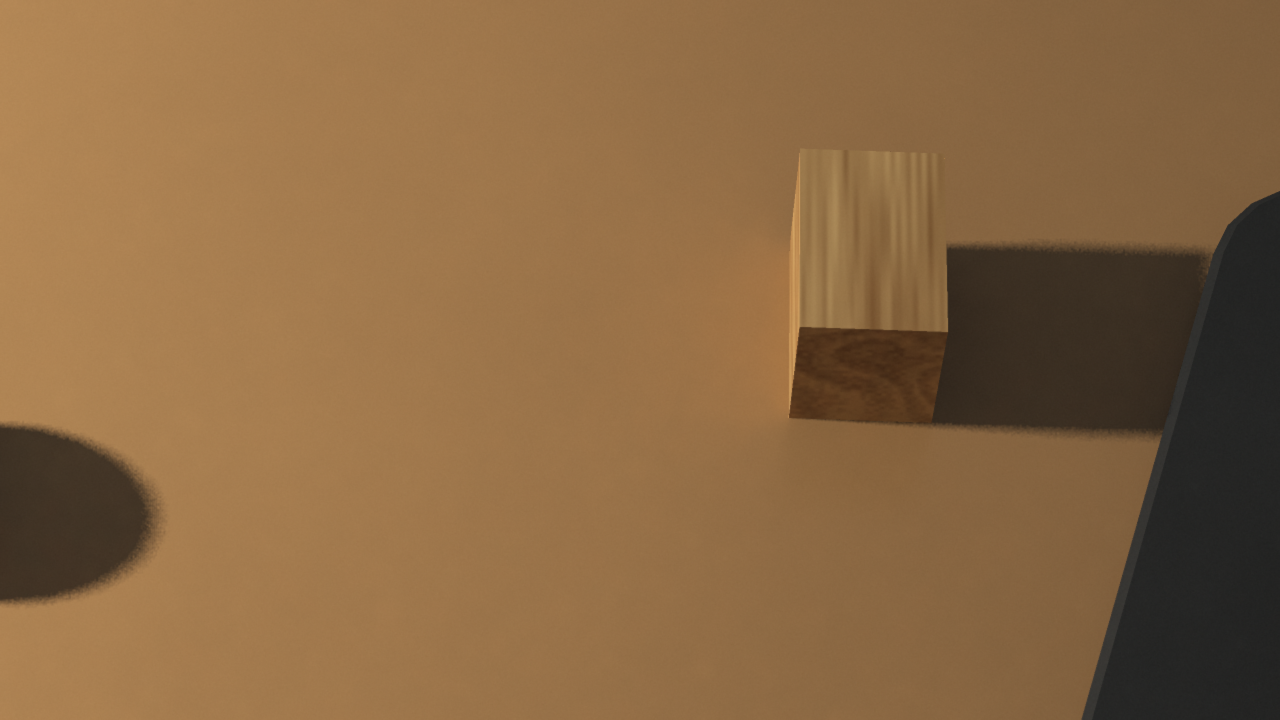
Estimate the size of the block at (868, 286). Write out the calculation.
Actual size: about 5.6 cm
Endpoints: (866, 420), (871, 151)
Apparent size = sqrt((871 - 866)^2 + (420 - 151)^2) = 269 px
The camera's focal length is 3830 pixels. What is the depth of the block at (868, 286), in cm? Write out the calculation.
Depth = focal length * actual size / apparent size = 3830 * 5.6 / 269 = 79.7 cm
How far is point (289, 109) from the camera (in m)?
0.837
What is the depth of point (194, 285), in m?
0.813
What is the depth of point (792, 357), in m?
0.793
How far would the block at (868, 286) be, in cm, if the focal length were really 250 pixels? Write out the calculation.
Depth = focal length * actual size / apparent size = 250 * 5.6 / 269 = 5.2 cm
